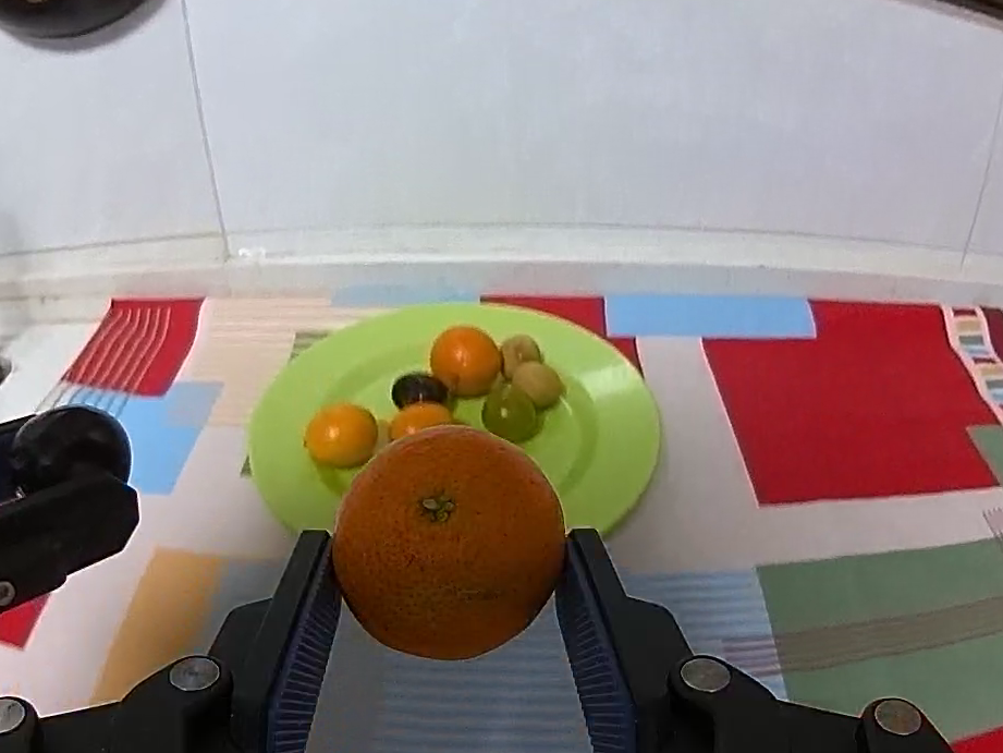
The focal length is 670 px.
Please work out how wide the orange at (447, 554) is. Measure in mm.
39 millimetres

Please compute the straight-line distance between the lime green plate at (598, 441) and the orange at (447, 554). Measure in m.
0.264 metres

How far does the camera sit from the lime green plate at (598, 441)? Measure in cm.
35.0 centimetres

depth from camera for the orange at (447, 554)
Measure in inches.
3.9 inches

